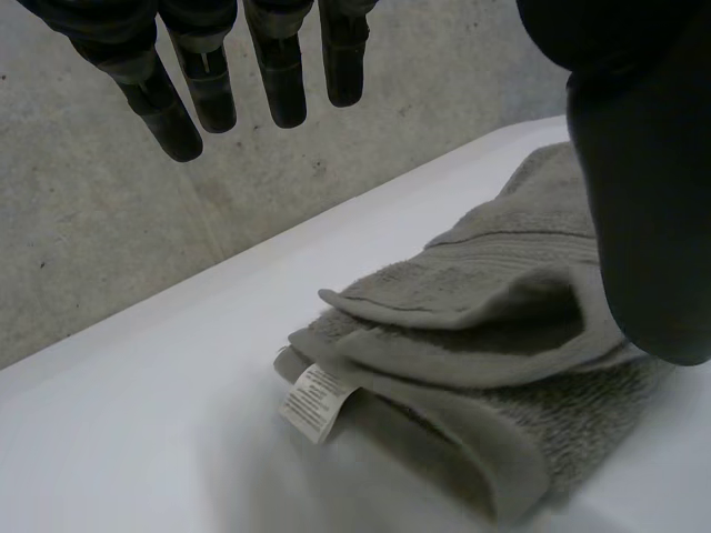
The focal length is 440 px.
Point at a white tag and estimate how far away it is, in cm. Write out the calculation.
Pixel: (317, 403)
Opposite edges: (298, 429), (331, 376)
Apparent span = √((331 − 298)² + (429 − 376)²) = 62 px
Actual span ≈ 3.6 cm
Distance = focal length × actual span ÷ apparent span = 440 × 3.6 ÷ 62 = 25.5 cm
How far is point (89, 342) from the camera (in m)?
0.527
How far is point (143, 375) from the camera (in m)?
0.380
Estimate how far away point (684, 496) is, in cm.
15.6
